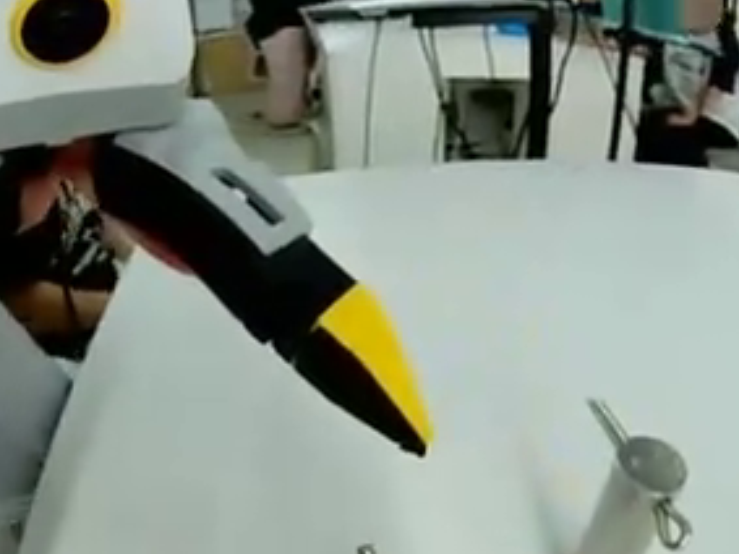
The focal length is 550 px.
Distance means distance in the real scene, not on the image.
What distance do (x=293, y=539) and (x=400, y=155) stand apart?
1920mm

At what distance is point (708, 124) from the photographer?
1.96m

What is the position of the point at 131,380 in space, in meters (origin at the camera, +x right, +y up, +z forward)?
(-0.121, -0.048, 0.262)

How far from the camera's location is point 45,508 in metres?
0.19

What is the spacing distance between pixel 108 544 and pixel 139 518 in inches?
0.65

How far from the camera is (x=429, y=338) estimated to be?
277 mm

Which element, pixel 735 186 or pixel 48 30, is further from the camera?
pixel 735 186

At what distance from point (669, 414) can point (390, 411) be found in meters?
0.15

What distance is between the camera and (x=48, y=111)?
0.421 feet

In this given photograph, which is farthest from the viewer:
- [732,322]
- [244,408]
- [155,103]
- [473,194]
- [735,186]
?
[735,186]

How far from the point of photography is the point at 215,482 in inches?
7.86

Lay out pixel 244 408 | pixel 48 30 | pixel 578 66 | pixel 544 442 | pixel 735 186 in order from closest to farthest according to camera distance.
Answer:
pixel 48 30, pixel 544 442, pixel 244 408, pixel 735 186, pixel 578 66

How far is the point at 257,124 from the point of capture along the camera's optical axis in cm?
390.9

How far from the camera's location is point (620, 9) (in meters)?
1.57

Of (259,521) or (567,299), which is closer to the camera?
(259,521)

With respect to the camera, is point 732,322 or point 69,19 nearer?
point 69,19

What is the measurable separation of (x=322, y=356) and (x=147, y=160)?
0.258 ft

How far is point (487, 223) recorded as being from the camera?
0.40 m

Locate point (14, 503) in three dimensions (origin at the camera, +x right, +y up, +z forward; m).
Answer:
(-0.162, -0.092, 0.199)

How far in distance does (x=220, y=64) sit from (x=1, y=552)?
5.57 meters

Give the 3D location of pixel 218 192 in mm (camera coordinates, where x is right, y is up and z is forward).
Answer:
(-44, 26, 159)

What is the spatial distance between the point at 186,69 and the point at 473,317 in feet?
0.65

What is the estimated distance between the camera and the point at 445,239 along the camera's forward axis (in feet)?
1.25
